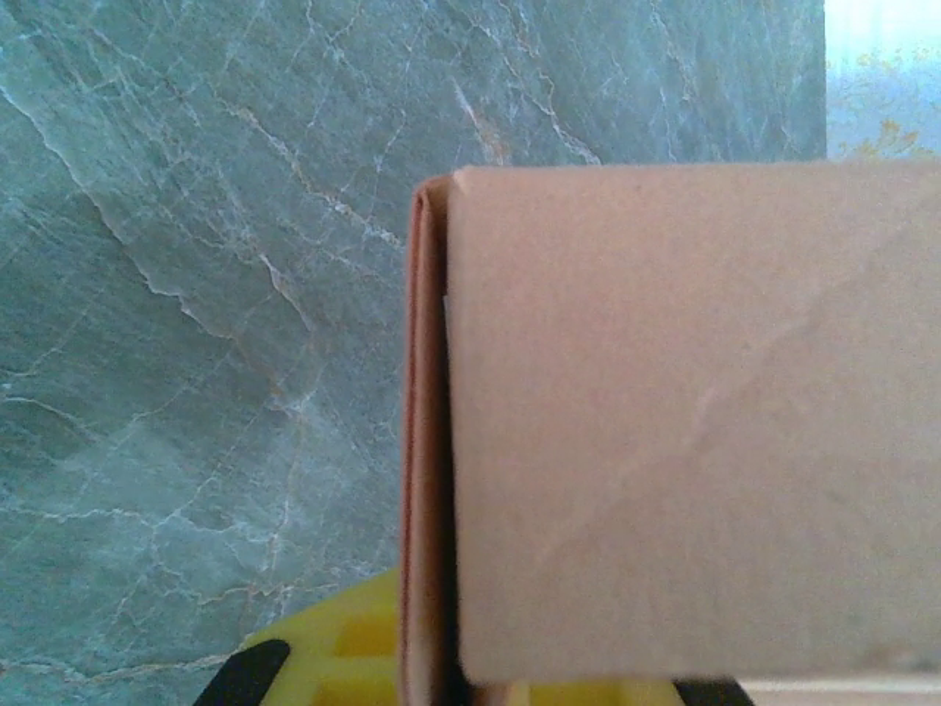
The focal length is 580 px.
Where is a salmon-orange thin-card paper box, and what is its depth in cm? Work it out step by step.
Location: (674, 383)
Opposite edges: (671, 166), (671, 675)
Span in the image = 675 - 166 = 509 px
Physical span ≈ 4.8 cm
Distance = focal length × physical span / span in the image = 580 × 4.8 / 509 = 5.5 cm
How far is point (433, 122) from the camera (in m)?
0.17
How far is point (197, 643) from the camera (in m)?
0.15
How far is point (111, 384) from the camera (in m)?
0.12
